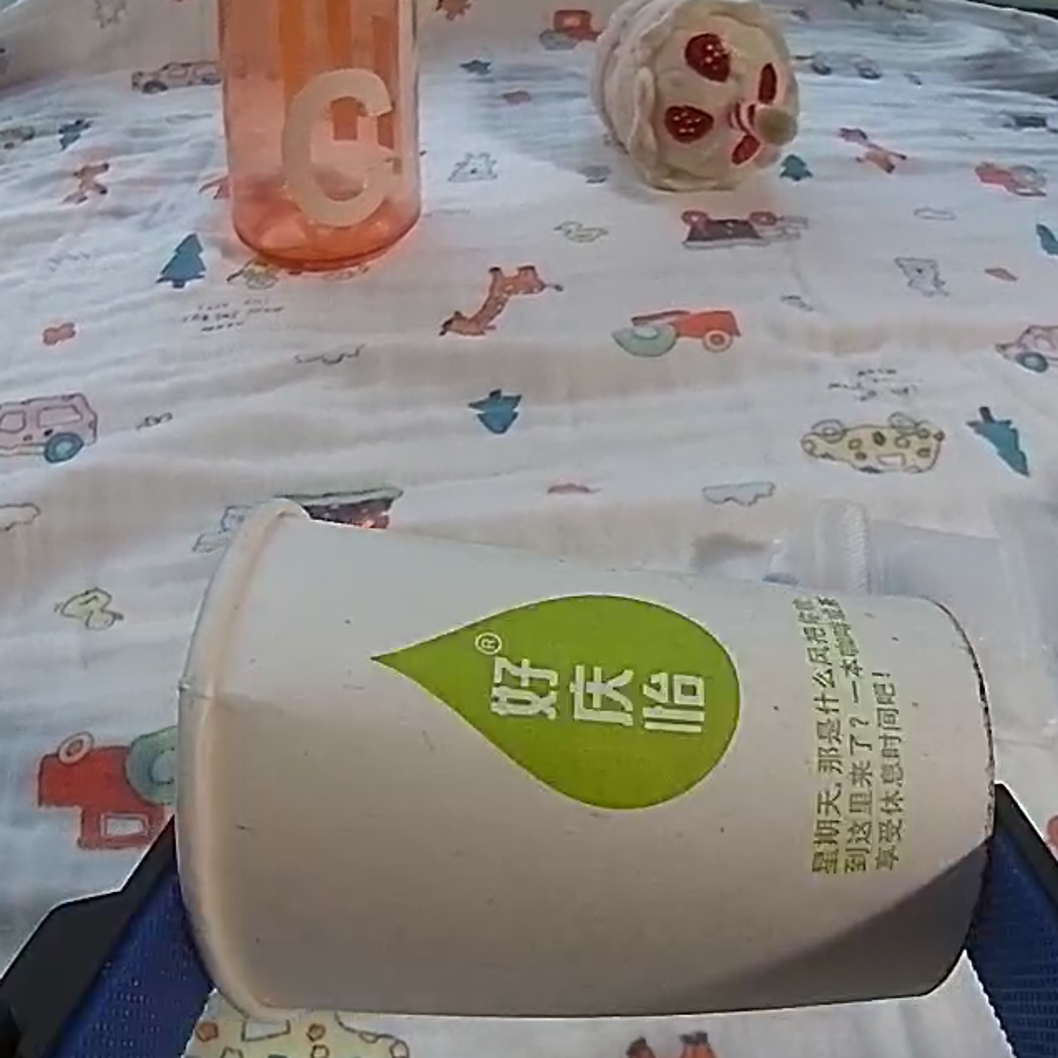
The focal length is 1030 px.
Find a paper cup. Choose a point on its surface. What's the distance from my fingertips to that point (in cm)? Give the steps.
Where the fingertips would meet: pixel (599, 793), depth ≈ 13.1 cm
Paper cup: pixel (487, 783), depth ≈ 9.5 cm
Ahead = object depth - fingertip depth = 9.5 - 13.1 = -3.6 cm
Right of the fingertips ≈ -1.1 cm
Down from the fingertips ≈ -1.0 cm
Distance = √(ahead² + right² + down²) = √((-3.6)² + (-1.1)² + (-1.0)²) = 3.9 cm
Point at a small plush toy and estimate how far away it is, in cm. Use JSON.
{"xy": [690, 62], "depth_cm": 37.8}
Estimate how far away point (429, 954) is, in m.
0.095
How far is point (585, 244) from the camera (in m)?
0.385
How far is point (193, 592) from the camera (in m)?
0.252
